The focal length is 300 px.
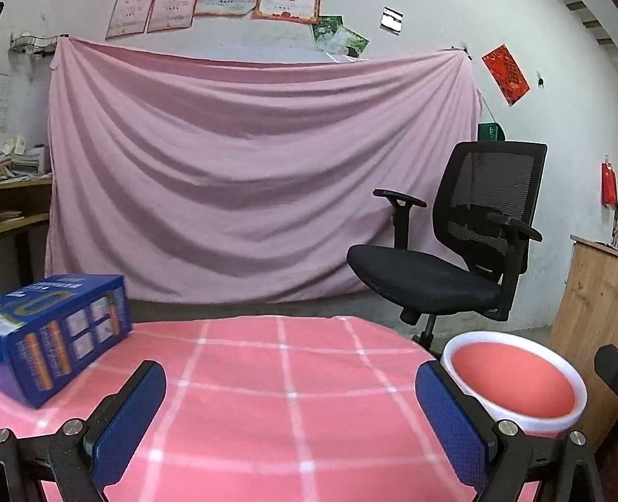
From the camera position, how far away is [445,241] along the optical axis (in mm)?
1068

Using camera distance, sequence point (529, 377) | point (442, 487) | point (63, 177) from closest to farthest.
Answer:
point (442, 487)
point (529, 377)
point (63, 177)

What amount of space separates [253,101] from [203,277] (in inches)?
26.59

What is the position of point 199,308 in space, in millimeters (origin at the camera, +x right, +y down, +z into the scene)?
(-448, 231, 1149)

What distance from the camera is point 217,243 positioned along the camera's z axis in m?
1.028

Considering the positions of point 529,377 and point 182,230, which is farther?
point 182,230

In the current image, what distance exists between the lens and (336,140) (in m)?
1.070

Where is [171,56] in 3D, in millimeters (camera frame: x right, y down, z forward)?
(-489, -747, 851)

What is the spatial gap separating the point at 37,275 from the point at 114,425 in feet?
4.874

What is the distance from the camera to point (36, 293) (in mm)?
220

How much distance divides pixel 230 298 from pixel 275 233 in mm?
293

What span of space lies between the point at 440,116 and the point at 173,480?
4.615 ft

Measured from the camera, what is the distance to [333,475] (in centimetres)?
15.3

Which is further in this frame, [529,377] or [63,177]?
[63,177]

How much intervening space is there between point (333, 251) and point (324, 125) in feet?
1.587

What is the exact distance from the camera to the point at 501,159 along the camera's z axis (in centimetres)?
84.1

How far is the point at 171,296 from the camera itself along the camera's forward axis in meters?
1.008

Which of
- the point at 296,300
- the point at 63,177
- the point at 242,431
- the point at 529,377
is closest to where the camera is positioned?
the point at 242,431

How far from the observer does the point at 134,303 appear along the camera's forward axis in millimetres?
1068

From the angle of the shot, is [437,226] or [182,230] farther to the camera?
[437,226]

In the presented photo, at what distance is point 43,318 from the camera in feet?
0.555

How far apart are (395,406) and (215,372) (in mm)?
181

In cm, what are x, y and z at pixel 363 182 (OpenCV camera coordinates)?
(21.7, -27.1, 113.6)
